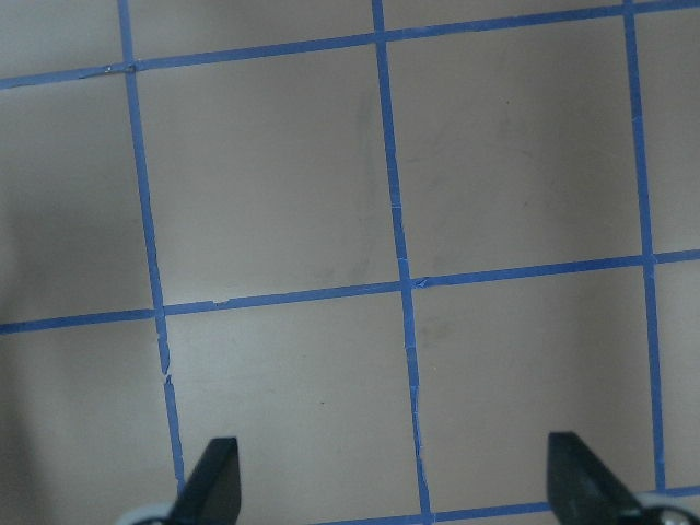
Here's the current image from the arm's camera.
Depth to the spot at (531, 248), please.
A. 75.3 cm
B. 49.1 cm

B

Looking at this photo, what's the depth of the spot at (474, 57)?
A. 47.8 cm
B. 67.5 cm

A

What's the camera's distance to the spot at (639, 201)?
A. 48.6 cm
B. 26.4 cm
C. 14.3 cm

A

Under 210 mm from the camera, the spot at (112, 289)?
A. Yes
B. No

B

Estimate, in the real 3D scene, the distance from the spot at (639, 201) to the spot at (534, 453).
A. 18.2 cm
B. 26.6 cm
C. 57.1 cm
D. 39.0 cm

B

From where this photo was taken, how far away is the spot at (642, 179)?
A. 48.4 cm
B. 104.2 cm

A

